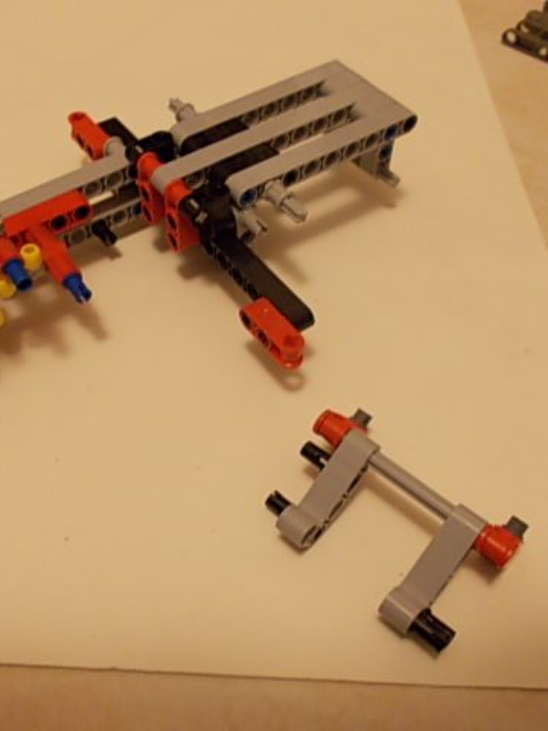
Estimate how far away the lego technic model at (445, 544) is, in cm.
20.2
